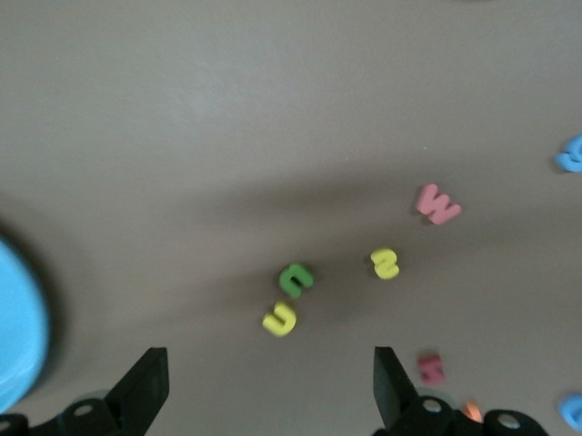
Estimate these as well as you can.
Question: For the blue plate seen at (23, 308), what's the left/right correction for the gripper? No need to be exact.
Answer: 21 cm left

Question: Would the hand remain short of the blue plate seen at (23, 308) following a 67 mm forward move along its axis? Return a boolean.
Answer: true

